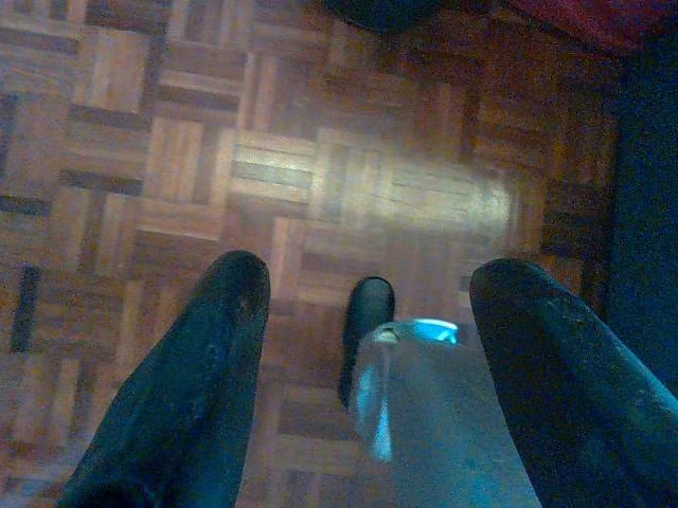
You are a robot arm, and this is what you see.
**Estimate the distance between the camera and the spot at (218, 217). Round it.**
65cm from the camera.

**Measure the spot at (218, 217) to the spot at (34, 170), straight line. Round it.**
Straight line: 28cm.

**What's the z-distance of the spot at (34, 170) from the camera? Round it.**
Estimated at 64cm.

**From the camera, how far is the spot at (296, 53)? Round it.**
Estimated at 67cm.

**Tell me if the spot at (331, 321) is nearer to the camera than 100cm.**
Yes.

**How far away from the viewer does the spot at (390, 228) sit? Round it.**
Looks like 67cm.

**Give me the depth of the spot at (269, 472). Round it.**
64cm.

